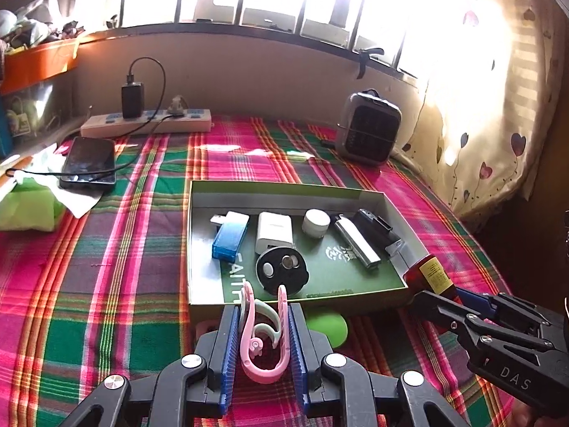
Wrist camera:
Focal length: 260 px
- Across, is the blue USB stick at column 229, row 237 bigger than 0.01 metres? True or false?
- true
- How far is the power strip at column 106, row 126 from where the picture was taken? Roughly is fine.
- 0.37 metres
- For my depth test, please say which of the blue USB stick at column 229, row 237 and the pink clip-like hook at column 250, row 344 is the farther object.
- the blue USB stick
